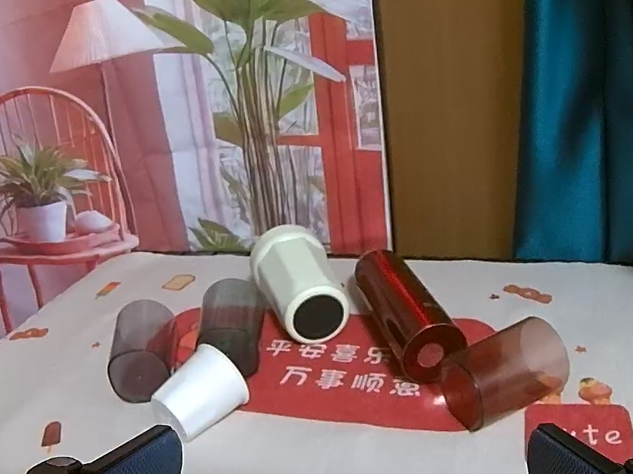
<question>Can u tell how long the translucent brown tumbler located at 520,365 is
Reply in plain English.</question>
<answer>In real life, the translucent brown tumbler located at 520,365 is about 10.9 cm long.</answer>
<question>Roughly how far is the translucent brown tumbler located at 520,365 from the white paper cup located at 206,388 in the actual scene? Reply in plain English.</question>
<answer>Measured in 3D, the distance from the translucent brown tumbler located at 520,365 to the white paper cup located at 206,388 is 25.8 cm.</answer>
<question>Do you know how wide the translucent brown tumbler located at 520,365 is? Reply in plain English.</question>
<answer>Width-wise, the translucent brown tumbler located at 520,365 comes in at 6.4 cm.</answer>
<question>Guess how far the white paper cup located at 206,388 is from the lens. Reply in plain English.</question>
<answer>The camera is separated from the white paper cup located at 206,388 by 43.0 cm.</answer>
